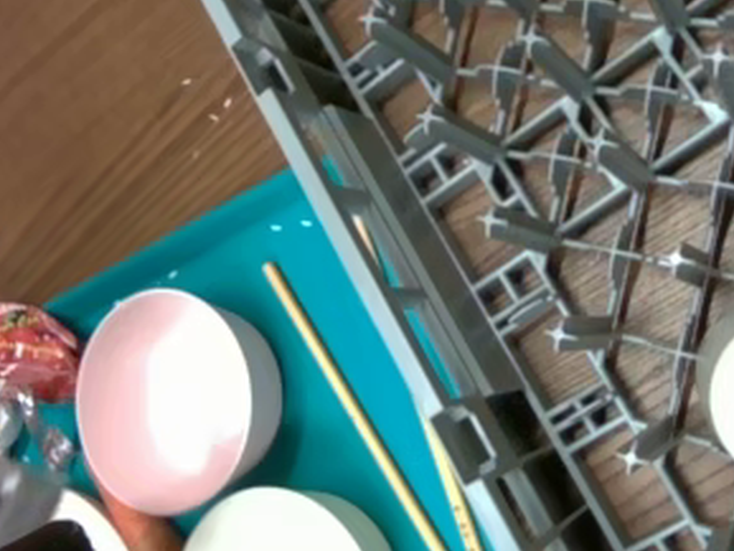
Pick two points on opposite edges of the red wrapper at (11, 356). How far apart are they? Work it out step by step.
True size ≈ 5.4 cm
Endpoints: (9, 392), (16, 306)
Apparent size = √((16 − 9)² + (392 − 306)²) = 86 px
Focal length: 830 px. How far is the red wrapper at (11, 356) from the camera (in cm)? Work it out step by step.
Depth = focal length × true size / apparent size = 830 × 5.4 / 86 = 52.1 cm
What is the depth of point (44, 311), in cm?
51.9
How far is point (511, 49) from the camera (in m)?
0.402
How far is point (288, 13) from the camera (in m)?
0.449
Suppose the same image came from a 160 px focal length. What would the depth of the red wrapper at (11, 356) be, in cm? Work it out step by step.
Depth = focal length × true size / apparent size = 160 × 5.4 / 86 = 10.0 cm
